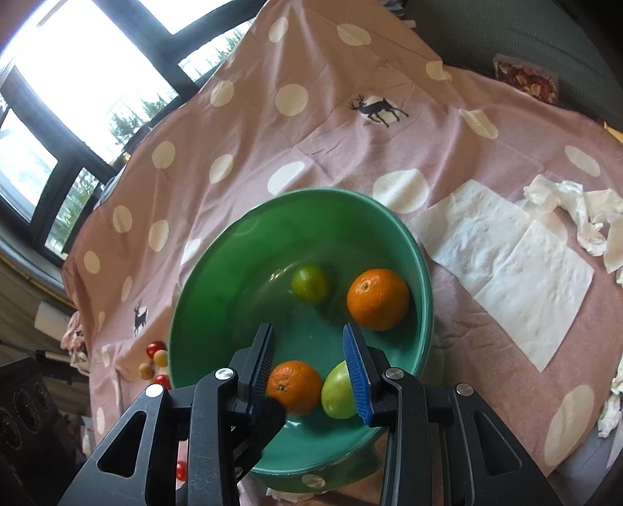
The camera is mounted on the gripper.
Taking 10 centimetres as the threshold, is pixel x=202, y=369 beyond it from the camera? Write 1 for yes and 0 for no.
1

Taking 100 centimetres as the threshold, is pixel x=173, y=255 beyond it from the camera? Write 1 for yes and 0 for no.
0

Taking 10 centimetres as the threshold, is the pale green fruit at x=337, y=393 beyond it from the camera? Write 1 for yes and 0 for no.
1

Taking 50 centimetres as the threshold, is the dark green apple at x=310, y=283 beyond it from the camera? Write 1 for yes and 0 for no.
0

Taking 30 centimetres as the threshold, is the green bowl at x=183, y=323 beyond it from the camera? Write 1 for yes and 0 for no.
0

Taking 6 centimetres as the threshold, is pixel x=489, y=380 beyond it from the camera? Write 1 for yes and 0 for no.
1

